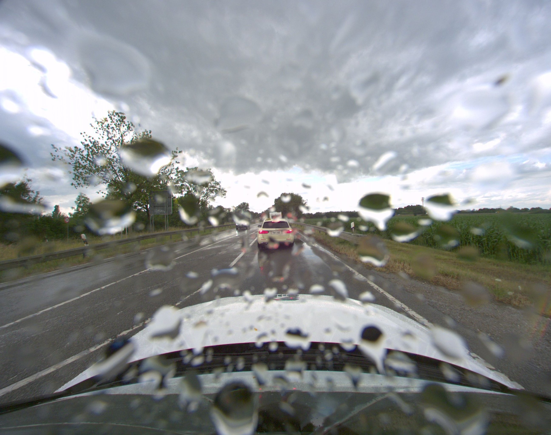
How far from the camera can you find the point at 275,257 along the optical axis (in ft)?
25.8

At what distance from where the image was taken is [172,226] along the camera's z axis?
57096 millimetres

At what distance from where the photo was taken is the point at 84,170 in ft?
63.1

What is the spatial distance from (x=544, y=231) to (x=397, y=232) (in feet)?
31.7

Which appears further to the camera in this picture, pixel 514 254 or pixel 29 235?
pixel 29 235

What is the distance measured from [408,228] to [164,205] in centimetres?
2477

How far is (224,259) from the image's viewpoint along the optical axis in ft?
25.0

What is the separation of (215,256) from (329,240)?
6301 mm

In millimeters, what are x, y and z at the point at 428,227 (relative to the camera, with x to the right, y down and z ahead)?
(11015, 787, 15245)

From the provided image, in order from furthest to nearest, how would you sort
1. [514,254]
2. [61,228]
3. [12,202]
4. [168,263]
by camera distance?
[61,228], [12,202], [514,254], [168,263]

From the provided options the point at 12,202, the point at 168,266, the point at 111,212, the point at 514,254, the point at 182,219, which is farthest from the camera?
the point at 182,219

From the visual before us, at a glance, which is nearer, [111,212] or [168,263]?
[168,263]

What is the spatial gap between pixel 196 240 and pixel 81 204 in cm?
2795

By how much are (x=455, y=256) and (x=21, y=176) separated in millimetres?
43848

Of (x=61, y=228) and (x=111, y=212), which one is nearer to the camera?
(x=61, y=228)

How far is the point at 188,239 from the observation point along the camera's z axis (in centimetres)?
1787

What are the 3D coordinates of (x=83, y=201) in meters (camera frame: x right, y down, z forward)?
(-29.47, -2.13, 30.94)

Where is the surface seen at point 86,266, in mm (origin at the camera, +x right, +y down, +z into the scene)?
(-7076, 1818, 7551)

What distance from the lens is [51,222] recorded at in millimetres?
27115

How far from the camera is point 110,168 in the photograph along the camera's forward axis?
18542mm

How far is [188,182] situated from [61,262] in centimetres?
2933

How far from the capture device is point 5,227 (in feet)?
75.2

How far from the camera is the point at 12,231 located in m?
23.4
